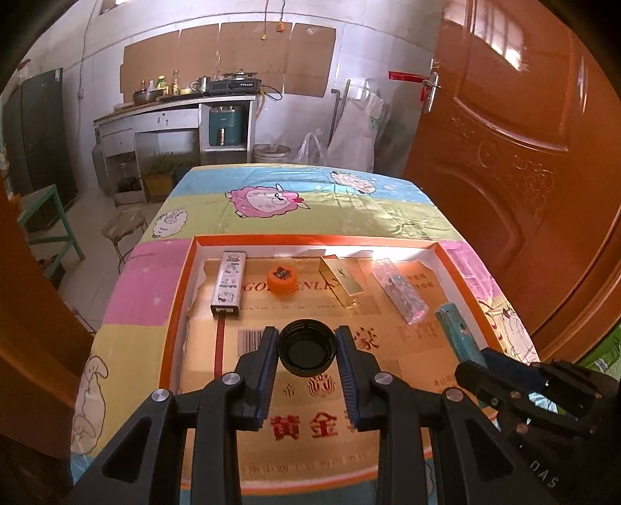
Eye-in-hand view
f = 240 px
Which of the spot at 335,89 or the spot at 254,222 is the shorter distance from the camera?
Looks like the spot at 254,222.
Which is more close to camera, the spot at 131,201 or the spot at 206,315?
The spot at 206,315 is closest.
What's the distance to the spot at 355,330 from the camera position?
Roughly 206 millimeters.
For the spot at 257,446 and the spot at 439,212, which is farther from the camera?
My answer is the spot at 439,212.
